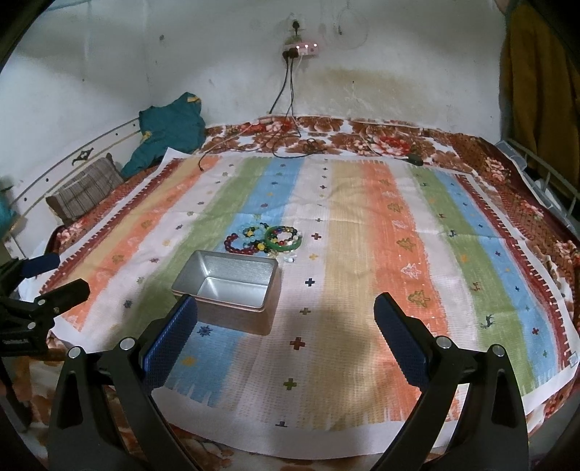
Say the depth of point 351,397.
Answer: ~206 mm
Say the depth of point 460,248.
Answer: ~388 mm
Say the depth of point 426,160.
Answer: ~745 mm
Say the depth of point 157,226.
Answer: ~506 mm
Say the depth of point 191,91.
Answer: ~995 mm
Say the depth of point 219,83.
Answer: ~954 mm
